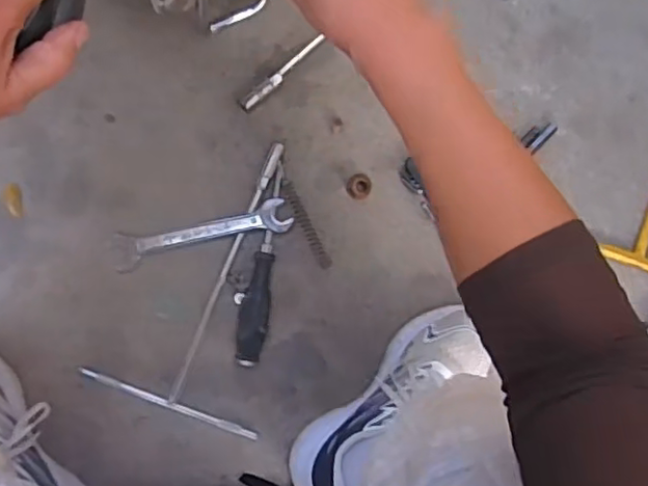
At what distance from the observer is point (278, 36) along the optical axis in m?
0.665

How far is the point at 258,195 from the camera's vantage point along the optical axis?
66.4 cm

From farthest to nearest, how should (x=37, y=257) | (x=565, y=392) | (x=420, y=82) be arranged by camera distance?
(x=37, y=257), (x=420, y=82), (x=565, y=392)

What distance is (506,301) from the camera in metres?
0.375

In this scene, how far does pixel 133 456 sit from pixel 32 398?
0.116 metres

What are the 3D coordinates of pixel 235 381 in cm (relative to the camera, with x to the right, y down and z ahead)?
(-9.3, 14.5, 68.0)

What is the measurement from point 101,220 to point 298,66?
0.832 ft

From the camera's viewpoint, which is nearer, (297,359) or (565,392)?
(565,392)

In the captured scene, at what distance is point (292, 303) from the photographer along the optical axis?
68.7 cm

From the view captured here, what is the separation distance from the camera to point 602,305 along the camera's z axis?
349 mm

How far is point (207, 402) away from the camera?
0.674 metres

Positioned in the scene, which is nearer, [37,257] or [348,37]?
[348,37]

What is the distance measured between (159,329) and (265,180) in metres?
0.189

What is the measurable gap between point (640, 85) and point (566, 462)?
0.536 m

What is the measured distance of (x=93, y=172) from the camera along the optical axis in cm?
65.1

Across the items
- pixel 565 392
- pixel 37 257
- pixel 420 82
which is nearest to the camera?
pixel 565 392

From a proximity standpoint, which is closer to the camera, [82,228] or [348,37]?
[348,37]

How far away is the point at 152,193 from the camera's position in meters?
0.658

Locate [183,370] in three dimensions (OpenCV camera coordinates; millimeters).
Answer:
(-146, 132, 671)

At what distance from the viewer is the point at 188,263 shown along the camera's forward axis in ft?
2.181

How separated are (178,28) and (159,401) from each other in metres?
0.379

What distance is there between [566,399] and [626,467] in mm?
41

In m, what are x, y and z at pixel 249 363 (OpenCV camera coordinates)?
(-0.077, 0.125, 0.670)
